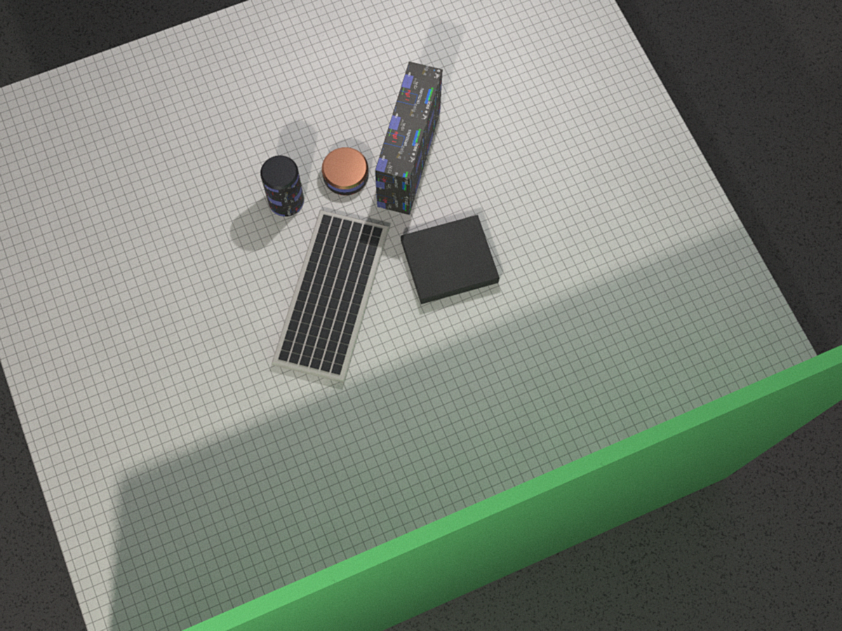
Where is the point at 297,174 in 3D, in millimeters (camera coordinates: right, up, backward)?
(-213, 244, -1912)

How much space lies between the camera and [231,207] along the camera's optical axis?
202.0cm

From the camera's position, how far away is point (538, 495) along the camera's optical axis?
4.424 feet

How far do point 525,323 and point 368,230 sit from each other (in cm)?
32.8

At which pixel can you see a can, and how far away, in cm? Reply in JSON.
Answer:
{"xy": [282, 185], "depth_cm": 190.1}

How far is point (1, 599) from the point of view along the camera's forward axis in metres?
2.539

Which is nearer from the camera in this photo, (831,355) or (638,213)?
(831,355)

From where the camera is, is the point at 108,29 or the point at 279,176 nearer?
the point at 279,176

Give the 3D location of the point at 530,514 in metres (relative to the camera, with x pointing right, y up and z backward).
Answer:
(0.151, -0.273, -1.518)

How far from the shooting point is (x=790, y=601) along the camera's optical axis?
2.559m

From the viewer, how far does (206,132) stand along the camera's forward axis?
81.46 inches

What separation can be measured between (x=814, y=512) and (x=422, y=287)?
126.4cm

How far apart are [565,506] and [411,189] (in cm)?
63.7

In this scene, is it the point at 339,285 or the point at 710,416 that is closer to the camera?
the point at 710,416

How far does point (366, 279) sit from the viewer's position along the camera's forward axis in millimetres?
1959

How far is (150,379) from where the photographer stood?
6.276 feet

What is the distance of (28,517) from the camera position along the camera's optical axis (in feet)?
8.533

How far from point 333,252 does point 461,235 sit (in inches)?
9.06
